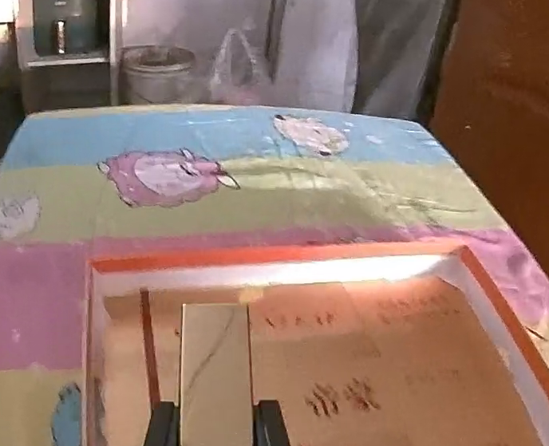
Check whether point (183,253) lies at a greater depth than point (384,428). yes
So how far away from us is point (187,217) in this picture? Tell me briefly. It's about 42.1 cm away.
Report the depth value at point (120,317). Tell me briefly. About 31.1 cm from the camera.
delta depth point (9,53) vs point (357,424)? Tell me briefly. Approximately 124.7 cm.
